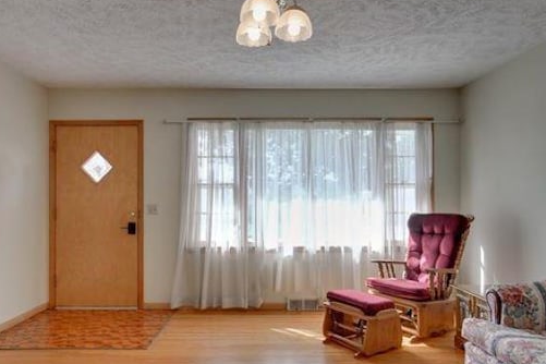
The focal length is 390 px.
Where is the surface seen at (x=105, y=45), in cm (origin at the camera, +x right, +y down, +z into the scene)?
(-135, -110, 311)

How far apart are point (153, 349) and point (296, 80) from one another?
9.46ft

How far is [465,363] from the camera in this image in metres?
2.39

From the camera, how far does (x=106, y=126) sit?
4.34 meters

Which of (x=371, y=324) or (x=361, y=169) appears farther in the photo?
(x=361, y=169)

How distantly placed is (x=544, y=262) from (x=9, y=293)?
467cm

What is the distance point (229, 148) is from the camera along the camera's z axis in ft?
14.1

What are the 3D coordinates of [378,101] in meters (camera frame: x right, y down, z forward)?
(1.19, -0.90, 4.46)

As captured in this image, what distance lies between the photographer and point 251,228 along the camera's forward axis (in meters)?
4.24

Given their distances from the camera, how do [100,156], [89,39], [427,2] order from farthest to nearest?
[100,156] → [89,39] → [427,2]

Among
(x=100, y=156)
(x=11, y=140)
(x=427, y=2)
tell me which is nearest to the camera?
(x=427, y=2)

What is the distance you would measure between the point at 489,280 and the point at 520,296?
173 cm

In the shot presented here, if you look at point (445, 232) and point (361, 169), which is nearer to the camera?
point (445, 232)

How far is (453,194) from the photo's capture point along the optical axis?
14.6 ft

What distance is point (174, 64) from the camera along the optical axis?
3.56 m

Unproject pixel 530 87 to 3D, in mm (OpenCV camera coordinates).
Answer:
(2130, -777, 3335)

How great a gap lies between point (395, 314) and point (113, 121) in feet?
11.5

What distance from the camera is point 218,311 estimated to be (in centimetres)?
417

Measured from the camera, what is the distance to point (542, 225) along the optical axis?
3.15 meters

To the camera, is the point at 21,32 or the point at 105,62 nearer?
the point at 21,32

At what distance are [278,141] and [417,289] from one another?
6.78ft

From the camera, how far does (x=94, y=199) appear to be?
4271 mm

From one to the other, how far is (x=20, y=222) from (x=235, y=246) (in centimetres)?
218
